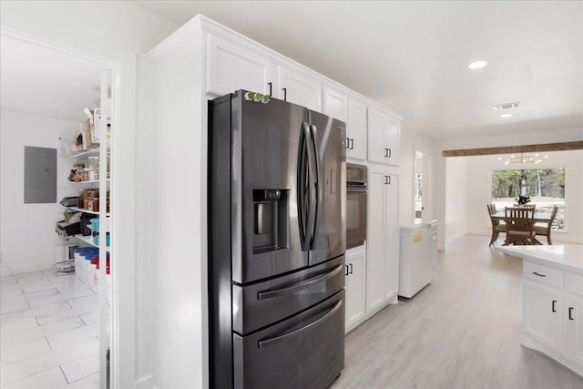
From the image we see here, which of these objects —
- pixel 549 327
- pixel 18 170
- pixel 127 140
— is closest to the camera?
pixel 127 140

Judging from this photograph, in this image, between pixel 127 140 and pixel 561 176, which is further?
pixel 561 176

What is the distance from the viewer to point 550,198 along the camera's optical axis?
327 inches

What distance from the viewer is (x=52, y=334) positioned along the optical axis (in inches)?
109

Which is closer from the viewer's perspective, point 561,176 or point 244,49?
point 244,49

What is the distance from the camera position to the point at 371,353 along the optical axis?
2502 mm

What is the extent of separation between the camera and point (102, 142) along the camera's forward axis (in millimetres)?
2023

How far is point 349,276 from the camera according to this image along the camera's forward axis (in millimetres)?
2709

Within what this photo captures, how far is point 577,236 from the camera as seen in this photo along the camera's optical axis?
7637 millimetres

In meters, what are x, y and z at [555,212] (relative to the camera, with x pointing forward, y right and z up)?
(6.46, 5.73, -0.40)

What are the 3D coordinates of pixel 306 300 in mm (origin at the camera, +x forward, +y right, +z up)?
(1811, 91, -643)

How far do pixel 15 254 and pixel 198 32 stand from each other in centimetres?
510

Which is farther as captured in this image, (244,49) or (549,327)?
(549,327)

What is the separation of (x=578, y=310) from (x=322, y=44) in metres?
2.76

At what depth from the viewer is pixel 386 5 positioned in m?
1.92

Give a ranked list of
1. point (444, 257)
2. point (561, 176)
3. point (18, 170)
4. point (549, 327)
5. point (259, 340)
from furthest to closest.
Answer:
point (561, 176), point (444, 257), point (18, 170), point (549, 327), point (259, 340)

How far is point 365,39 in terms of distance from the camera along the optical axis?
2.37 metres

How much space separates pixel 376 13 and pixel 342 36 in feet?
1.20

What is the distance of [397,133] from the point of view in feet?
11.6

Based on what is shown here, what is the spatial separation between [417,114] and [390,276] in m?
2.72

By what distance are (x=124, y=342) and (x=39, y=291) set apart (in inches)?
116

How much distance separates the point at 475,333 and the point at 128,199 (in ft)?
10.6

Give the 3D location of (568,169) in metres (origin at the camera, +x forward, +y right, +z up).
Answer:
(7.84, 7.31, 0.65)
